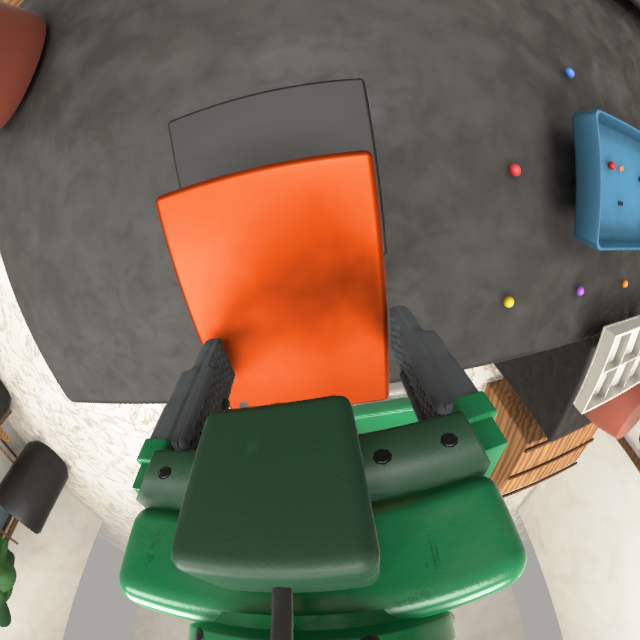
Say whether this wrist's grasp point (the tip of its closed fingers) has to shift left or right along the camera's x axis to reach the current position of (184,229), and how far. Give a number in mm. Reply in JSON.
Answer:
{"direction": "left", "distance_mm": 60}

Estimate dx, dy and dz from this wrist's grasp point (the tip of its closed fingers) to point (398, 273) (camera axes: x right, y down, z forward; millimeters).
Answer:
(80, -57, 95)

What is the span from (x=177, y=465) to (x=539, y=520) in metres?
3.733

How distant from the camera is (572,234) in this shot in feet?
0.739

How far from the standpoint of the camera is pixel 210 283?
13.7cm

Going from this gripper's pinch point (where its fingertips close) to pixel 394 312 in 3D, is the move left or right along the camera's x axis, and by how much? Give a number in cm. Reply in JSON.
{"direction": "right", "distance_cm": 4.6}

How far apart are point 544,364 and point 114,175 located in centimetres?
123.3

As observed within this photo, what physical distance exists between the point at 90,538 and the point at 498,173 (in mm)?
5424

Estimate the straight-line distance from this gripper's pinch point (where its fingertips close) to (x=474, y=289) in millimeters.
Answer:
201

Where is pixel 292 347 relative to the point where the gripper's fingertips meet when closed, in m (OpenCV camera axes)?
(-0.008, 0.002, -0.001)

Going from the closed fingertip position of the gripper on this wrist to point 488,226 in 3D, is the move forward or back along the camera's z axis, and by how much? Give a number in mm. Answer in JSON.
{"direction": "forward", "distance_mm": 71}

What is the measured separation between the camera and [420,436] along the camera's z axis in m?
0.065

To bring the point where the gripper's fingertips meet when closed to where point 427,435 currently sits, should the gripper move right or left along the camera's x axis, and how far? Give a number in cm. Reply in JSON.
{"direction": "right", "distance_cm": 3.5}

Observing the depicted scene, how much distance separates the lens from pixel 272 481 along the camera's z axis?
0.128ft

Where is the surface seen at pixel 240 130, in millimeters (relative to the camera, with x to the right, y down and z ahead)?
(-53, -125, 152)

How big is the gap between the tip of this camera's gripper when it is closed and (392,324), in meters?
0.048

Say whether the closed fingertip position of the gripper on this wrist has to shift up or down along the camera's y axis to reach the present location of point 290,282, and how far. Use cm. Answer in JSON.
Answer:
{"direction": "up", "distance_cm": 3.2}

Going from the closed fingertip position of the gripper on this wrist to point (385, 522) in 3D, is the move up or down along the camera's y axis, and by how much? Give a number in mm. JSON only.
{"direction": "down", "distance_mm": 28}

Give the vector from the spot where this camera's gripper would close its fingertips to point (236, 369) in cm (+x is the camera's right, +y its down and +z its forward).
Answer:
(-4.3, 1.7, 0.6)

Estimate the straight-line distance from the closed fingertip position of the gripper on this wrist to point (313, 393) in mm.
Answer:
36
